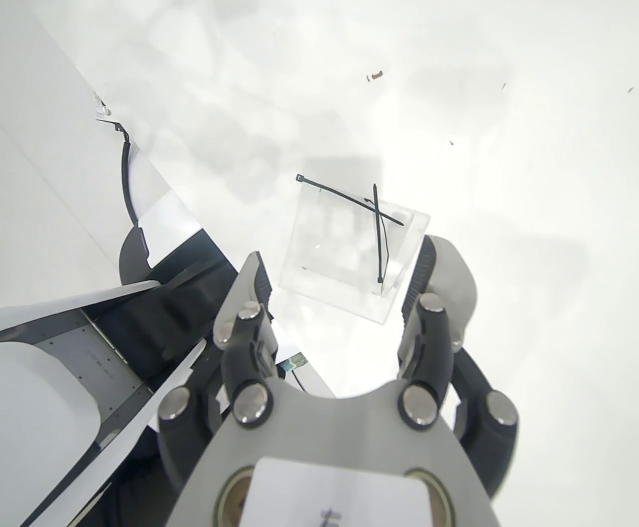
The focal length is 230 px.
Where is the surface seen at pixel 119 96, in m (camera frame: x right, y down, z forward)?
(-0.205, -0.141, 0.208)

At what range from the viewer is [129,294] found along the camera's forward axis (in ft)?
1.473

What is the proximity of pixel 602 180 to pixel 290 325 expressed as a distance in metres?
0.289

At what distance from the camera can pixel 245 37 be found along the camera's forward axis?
17.8cm

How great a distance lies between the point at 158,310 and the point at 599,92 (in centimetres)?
75.3

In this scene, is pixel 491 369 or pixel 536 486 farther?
pixel 536 486

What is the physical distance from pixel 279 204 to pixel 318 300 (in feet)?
0.336

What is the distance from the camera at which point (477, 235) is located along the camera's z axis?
0.184 metres

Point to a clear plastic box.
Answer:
[323, 254]

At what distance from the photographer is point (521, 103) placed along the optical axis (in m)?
0.157

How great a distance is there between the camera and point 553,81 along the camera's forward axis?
0.151 metres

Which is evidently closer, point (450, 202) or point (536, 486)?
point (450, 202)

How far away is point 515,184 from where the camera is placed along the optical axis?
0.170 meters

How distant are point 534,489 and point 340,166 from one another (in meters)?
0.392

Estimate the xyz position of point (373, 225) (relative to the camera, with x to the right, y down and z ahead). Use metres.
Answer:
(0.031, -0.019, 0.198)

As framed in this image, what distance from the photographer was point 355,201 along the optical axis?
0.189 meters

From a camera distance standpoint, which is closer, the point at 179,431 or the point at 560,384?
the point at 179,431

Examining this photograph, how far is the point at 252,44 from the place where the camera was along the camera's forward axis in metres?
0.179
